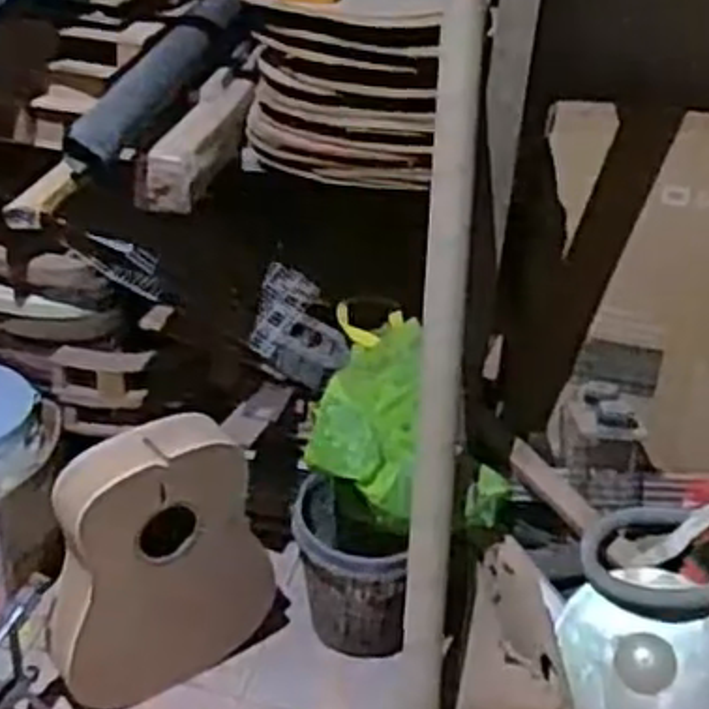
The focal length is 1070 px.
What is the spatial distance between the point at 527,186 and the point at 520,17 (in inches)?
19.77

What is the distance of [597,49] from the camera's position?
1.934 meters

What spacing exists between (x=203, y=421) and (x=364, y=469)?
27.8cm

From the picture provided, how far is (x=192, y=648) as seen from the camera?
1.813 meters

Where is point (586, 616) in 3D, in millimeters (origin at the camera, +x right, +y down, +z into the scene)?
(366, 414, 1719)

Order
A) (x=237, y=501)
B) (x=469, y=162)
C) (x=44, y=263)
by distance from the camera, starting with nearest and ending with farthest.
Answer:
(x=469, y=162) < (x=237, y=501) < (x=44, y=263)

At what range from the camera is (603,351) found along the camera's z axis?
201.6 cm

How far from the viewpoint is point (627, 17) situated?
1.928 m

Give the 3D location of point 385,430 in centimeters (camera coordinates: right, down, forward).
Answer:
(5.1, 12.5, 177.5)

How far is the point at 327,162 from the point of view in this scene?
1795mm

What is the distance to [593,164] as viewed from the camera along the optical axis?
1.986 m

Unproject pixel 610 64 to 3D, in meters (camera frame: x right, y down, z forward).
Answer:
(0.464, -0.526, 1.947)

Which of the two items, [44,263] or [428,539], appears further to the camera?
[44,263]

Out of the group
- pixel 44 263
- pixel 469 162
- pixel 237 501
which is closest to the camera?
pixel 469 162

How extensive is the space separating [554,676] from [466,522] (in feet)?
0.883

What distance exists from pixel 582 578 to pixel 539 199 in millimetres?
688

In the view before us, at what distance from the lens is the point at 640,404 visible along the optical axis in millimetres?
2017

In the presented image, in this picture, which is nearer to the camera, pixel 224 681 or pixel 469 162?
pixel 469 162

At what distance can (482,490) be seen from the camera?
5.849 ft

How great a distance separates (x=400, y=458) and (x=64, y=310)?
0.708 meters

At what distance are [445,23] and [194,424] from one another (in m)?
0.731

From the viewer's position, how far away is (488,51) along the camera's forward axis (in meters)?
1.558
